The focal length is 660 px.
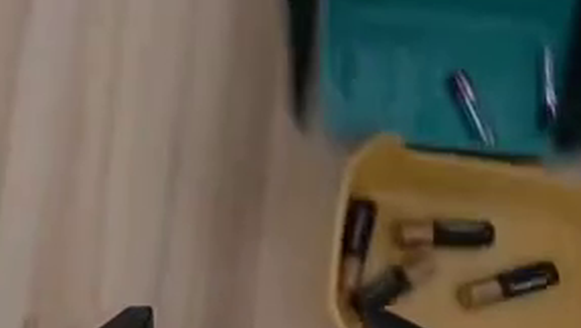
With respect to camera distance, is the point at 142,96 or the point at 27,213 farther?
the point at 142,96

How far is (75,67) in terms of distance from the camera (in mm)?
358

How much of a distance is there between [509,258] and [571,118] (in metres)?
0.184

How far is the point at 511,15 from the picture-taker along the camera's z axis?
1.317ft

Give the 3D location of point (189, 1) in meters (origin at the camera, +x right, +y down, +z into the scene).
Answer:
(-0.059, -0.093, 0.380)

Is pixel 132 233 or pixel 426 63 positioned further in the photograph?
pixel 426 63

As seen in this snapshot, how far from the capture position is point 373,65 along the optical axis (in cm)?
38.1

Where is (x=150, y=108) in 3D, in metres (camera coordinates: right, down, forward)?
(-0.077, -0.030, 0.357)

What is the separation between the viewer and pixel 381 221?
0.353 metres

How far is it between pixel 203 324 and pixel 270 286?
0.131ft

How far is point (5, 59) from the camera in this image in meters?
0.353

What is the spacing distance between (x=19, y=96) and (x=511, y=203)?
0.271 m

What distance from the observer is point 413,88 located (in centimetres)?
38.1

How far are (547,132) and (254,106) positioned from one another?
16.1cm

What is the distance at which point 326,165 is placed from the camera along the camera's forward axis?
0.363 m

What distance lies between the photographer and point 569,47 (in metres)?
0.205

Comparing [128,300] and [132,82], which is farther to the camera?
[132,82]

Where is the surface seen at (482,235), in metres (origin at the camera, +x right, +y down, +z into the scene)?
(0.099, 0.038, 0.357)

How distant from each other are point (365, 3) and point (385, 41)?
24 millimetres

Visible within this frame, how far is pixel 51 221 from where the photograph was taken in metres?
0.330

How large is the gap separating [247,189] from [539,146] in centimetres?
16.0
